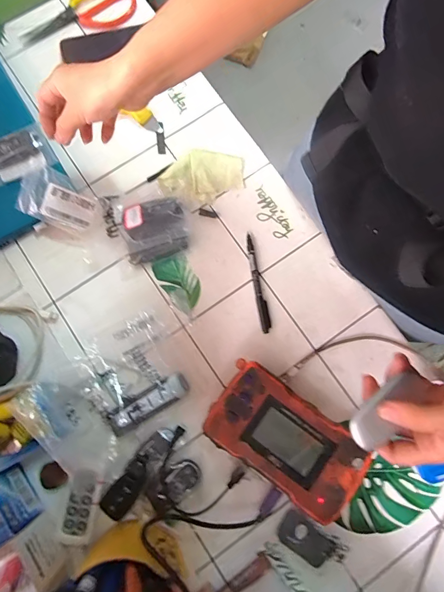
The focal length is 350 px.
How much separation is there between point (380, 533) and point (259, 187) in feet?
1.446

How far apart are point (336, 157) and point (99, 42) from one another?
42.7 centimetres

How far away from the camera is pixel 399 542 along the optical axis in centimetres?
39.6

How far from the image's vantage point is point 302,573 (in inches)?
15.35

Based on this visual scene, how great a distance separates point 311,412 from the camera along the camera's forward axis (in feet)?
1.285

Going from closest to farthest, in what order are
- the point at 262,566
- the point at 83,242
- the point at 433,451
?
the point at 433,451, the point at 262,566, the point at 83,242

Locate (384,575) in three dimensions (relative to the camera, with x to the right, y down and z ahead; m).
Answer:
(0.179, 0.308, 0.386)

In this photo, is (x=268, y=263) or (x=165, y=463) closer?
(x=165, y=463)

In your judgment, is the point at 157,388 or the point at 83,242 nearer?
the point at 157,388

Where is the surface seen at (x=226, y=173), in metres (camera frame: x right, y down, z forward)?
(0.007, -0.164, 0.472)

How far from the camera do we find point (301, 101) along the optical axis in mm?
549

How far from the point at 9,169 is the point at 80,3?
28.0 centimetres

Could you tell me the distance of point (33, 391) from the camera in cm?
36.4

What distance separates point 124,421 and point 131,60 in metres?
0.353

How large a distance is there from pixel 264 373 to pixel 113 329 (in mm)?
191

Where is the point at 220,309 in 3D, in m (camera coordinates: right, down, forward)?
(-0.001, 0.017, 0.444)

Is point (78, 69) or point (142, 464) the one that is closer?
point (78, 69)

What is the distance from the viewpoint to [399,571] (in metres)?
0.384

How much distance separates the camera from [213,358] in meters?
0.431

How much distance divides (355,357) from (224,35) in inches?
14.13

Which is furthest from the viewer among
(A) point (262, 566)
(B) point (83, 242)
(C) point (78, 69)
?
(B) point (83, 242)

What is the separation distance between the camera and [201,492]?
39.2 centimetres

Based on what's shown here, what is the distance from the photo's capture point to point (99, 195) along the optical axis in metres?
0.468
